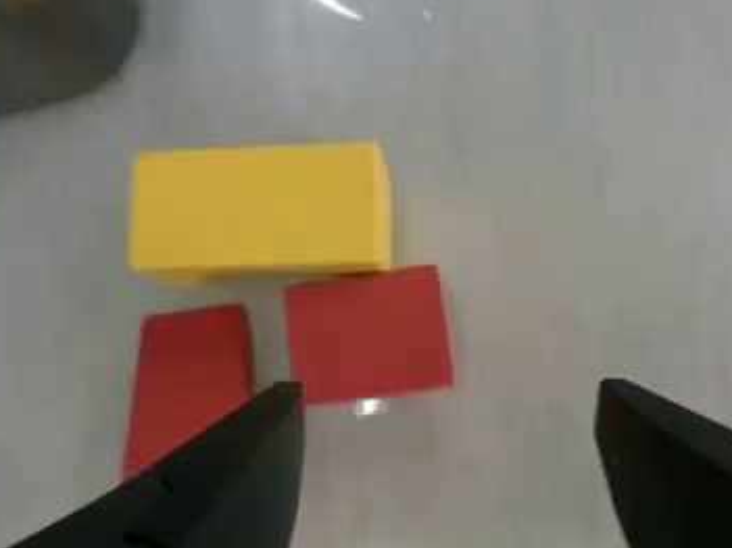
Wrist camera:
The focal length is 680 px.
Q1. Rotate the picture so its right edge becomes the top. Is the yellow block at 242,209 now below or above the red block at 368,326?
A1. below

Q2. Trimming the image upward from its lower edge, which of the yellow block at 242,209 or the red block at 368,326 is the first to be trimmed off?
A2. the red block

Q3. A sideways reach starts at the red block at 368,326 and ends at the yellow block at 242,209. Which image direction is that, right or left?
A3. left

